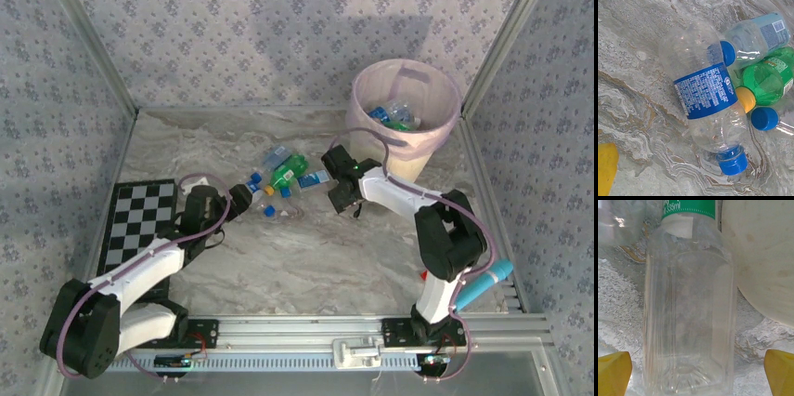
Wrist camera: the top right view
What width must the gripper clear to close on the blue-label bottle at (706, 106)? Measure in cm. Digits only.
5.3
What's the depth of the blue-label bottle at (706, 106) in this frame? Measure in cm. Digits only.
16.8
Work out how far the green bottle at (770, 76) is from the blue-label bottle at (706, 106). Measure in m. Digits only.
0.105
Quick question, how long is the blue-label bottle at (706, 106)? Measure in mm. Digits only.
153
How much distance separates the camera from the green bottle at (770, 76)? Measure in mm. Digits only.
230
